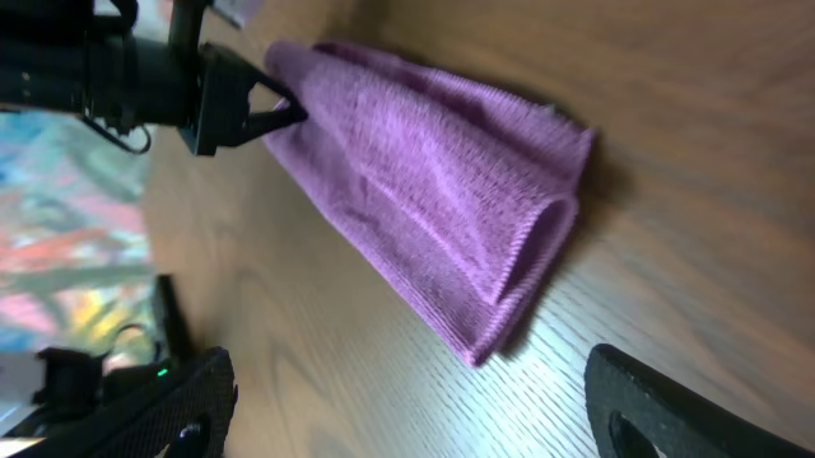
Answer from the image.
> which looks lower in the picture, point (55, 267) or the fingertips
In the picture, the fingertips appear lower than point (55, 267).
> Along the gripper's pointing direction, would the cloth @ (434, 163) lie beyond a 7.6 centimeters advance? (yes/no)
Yes
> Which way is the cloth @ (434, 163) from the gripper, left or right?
Easy: right.
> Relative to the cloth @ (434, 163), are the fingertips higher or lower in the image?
The fingertips are lower in the image.
